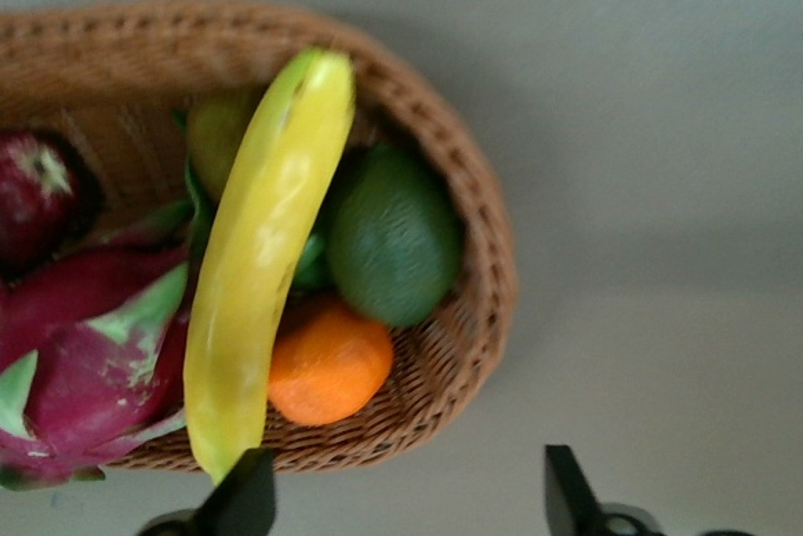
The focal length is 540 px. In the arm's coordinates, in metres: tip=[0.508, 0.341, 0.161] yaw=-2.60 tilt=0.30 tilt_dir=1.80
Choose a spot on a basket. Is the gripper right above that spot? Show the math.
Basket: at (461, 323)
Spot straight below the gripper: (439, 313)
Offset right in the picture: about 0.009 m
Offset up in the picture: about -0.016 m
Picture right, in the arm's axes = (cos(yaw), sin(yaw)) = (cos(-2.60), sin(-2.60)) = (-0.857, -0.516)
Picture up, in the arm's axes = (-sin(yaw), cos(yaw)) = (0.516, -0.857)
Move = offset right * picture right + offset up * picture up = 0.009 * (-0.857, -0.516) + (-0.016) * (0.516, -0.857) = (-0.016, 0.009) m
New position = tip + move = (0.508, 0.341) + (-0.016, 0.009) = (0.492, 0.350) m
Length of the move = sqrt((-0.016)^2 + 0.009^2) = 0.018 m
Lined up (within 0.02 m)? 0.018 < 0.02, so yes
